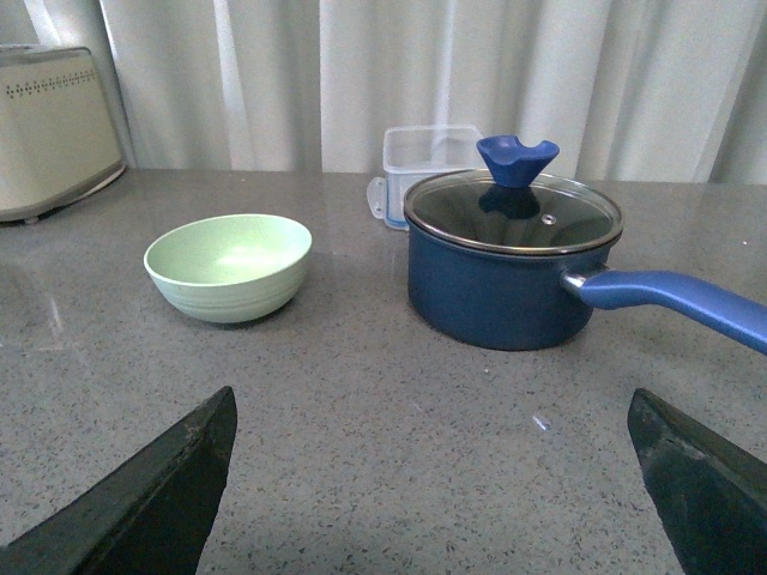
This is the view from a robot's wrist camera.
The green bowl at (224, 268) lies to the gripper's left.
The gripper's remaining advance to be level with the green bowl is 31.4 cm.
